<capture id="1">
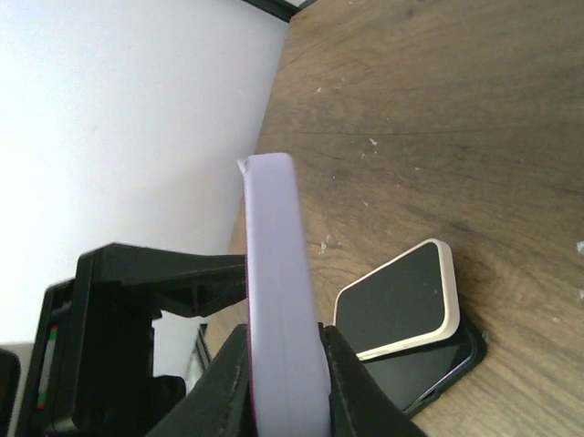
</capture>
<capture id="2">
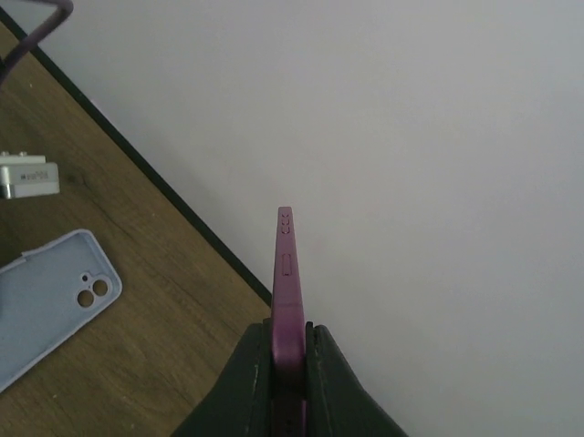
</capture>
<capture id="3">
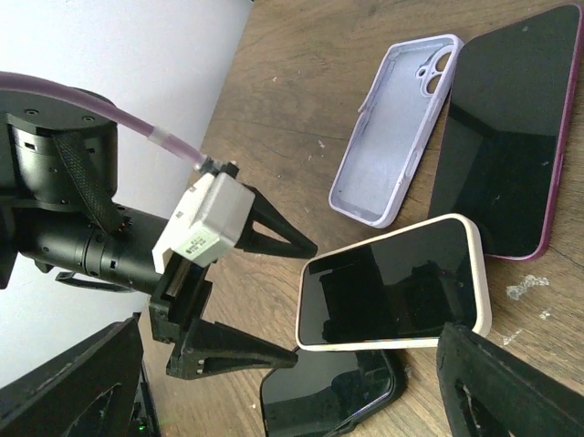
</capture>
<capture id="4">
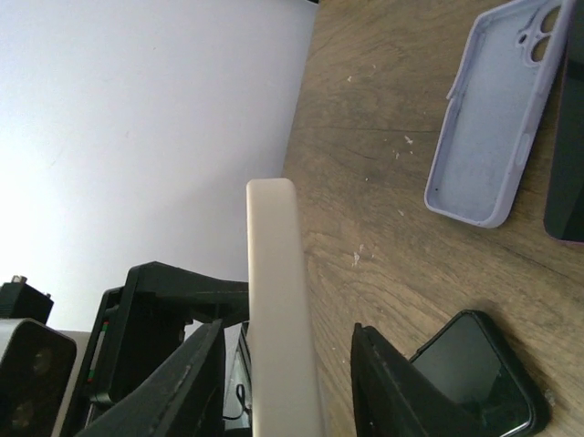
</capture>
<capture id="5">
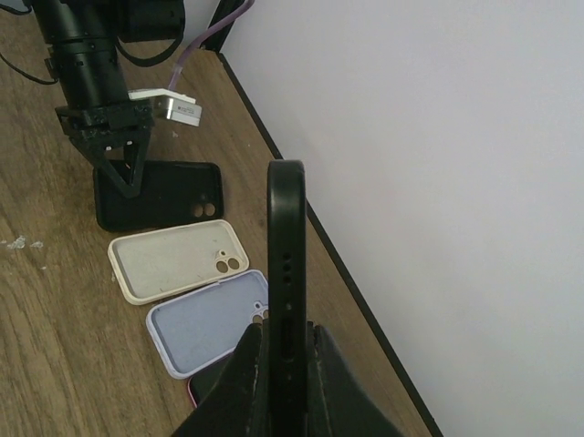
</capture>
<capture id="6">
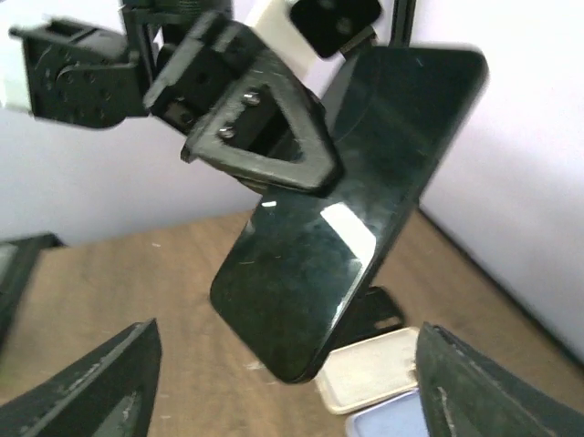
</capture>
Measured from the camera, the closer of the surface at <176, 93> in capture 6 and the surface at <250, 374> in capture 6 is the surface at <176, 93> in capture 6.
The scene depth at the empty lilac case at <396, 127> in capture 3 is 287 mm.
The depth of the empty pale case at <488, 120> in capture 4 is 252 mm.
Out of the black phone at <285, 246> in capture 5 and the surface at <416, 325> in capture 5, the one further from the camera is the surface at <416, 325> in capture 5.
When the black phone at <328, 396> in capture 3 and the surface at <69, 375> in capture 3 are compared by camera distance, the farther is the black phone at <328, 396> in capture 3.
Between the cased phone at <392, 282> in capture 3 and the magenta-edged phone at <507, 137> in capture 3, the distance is 110 mm.
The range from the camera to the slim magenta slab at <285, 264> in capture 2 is 115 mm.
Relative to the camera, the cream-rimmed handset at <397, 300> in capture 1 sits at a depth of 286 mm.
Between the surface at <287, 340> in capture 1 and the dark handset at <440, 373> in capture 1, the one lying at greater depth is the dark handset at <440, 373> in capture 1.
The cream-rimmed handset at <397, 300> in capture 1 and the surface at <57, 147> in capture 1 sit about 662 mm from each other.
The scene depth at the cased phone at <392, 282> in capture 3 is 231 mm.
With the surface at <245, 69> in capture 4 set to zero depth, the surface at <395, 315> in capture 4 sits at -378 mm.
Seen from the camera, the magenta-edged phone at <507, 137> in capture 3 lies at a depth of 207 mm.
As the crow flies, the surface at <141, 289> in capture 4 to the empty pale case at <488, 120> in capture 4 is 254 mm.
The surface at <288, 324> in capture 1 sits 62 mm from the camera.
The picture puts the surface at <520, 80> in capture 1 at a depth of 257 mm.
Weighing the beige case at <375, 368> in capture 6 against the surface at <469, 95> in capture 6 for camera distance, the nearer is the surface at <469, 95> in capture 6.
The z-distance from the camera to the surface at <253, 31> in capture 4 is 687 mm.
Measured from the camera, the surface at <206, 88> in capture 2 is 446 mm away.
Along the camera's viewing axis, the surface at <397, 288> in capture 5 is 522 mm out.
